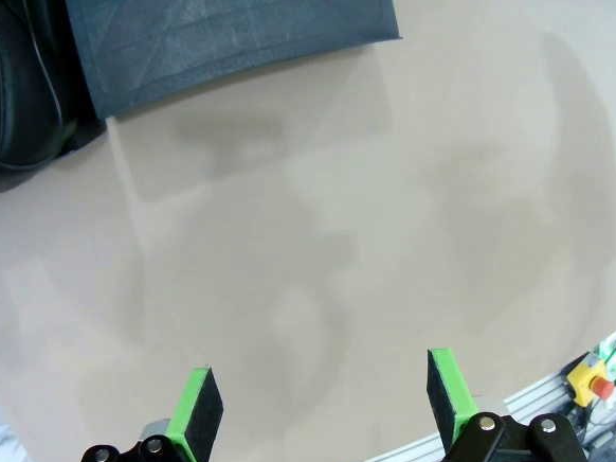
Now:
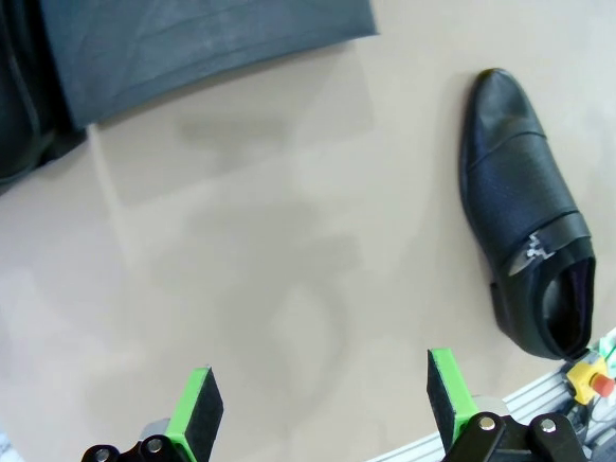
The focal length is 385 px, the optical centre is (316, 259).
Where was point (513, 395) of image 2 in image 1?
[514, 396]
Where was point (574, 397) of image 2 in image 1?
[573, 400]
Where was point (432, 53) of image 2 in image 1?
[448, 58]
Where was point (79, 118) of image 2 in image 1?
[100, 109]
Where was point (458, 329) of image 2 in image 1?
[466, 328]
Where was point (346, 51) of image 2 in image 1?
[365, 54]
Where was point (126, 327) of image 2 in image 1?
[139, 321]
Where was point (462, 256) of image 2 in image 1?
[471, 257]
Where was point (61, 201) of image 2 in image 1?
[77, 193]
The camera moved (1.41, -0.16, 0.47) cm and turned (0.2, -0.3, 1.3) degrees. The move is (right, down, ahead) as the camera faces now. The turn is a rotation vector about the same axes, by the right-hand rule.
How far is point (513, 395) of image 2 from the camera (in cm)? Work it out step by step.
In image 1: (514, 396)
Lens distortion: too large to triangulate
Estimated depth ≈ 58.5 cm
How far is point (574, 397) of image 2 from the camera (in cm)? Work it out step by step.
In image 1: (573, 400)
Lens distortion: too large to triangulate
Estimated depth ≈ 61.5 cm
